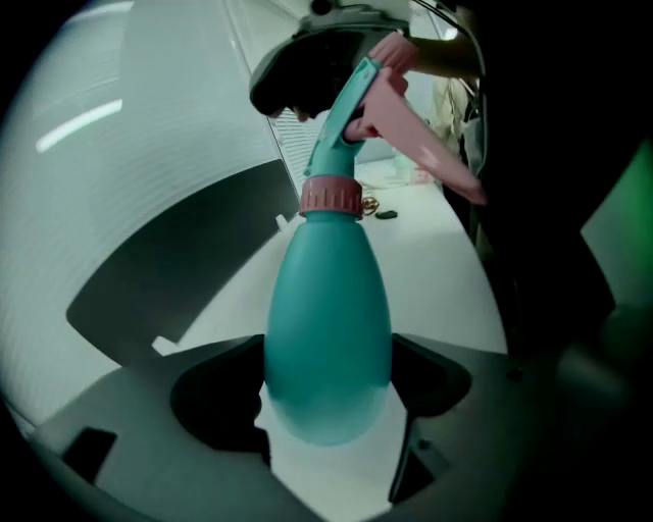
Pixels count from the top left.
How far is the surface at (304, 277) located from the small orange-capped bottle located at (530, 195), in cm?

not in this picture

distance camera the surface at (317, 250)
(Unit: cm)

7.1cm

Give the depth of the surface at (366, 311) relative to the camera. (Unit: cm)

7.3cm

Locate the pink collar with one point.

(331, 195)

